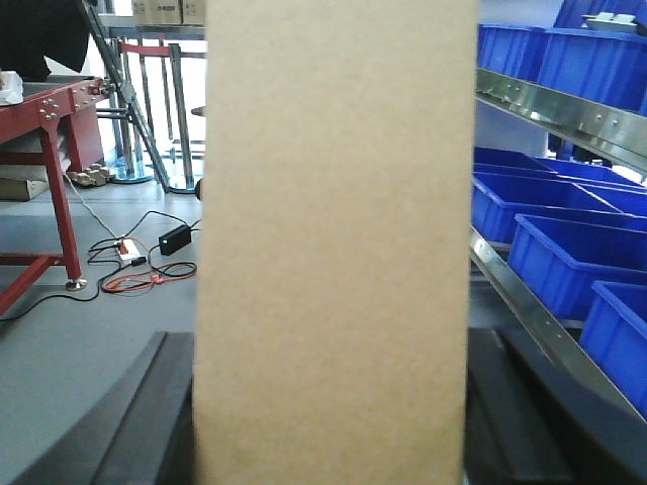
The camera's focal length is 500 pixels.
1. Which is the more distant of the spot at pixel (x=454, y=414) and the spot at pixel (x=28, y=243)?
the spot at pixel (x=28, y=243)
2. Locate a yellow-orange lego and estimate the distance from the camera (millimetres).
There isn't a yellow-orange lego in this view.
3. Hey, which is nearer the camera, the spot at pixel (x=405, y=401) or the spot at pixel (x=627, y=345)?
the spot at pixel (x=405, y=401)
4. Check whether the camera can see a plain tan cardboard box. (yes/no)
yes
